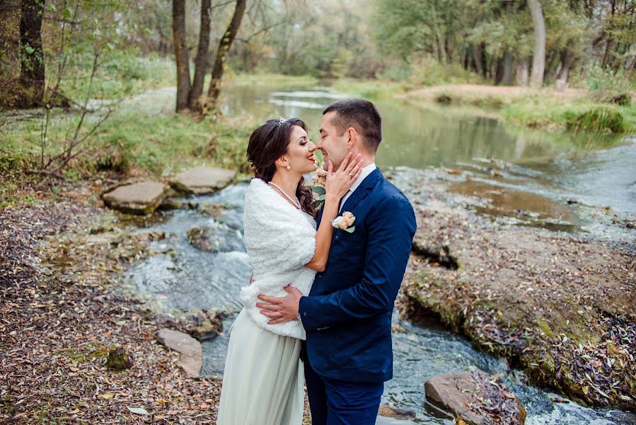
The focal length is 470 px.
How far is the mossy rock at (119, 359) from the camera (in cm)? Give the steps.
Edge pixels: (106, 362), (132, 362)
Physical size ≈ 21.5 cm
Apparent size = 132 - 106 = 26 px
Distance = focal length * physical size / apparent size = 470 * 21.5 / 26 = 388.7 cm
